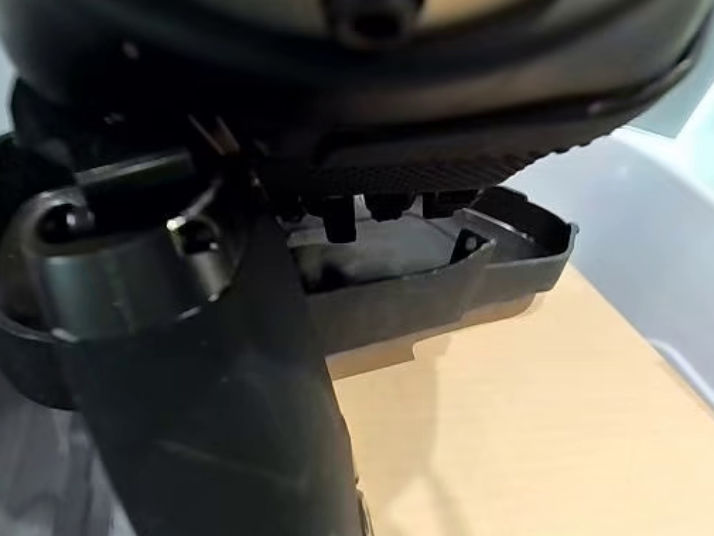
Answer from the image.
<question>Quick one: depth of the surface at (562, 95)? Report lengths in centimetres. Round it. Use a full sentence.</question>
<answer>The surface at (562, 95) appears at a camera distance of 6 cm.</answer>
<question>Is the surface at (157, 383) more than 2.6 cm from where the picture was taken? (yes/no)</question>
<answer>Yes</answer>
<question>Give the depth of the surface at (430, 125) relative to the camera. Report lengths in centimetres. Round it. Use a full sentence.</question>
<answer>The surface at (430, 125) appears at a camera distance of 6 cm.</answer>
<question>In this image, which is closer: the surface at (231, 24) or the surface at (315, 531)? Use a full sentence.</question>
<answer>Between the surface at (231, 24) and the surface at (315, 531), the lens is nearest to the surface at (231, 24).</answer>
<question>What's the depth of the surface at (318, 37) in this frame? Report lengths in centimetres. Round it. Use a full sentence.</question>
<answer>By my estimate, the surface at (318, 37) is 5 cm from the camera.</answer>
